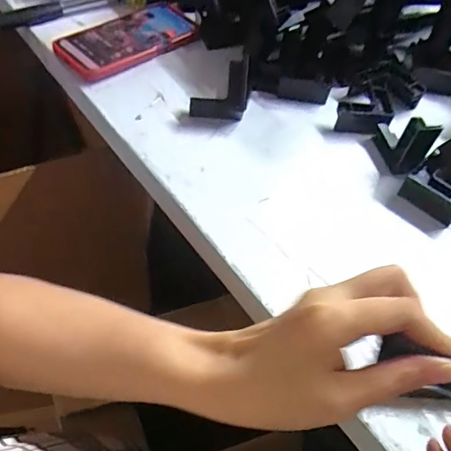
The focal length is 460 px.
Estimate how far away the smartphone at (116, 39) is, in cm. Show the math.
Edges: (66, 65), (190, 19)
Actual size parallel to the image plane ≈ 15.3 cm
Apparent size = √((190 - 66)² + (65 - 19)²) = 132 px
Depth = focal length × actual size / apparent size = 460 × 15.3 / 132 = 53.3 cm
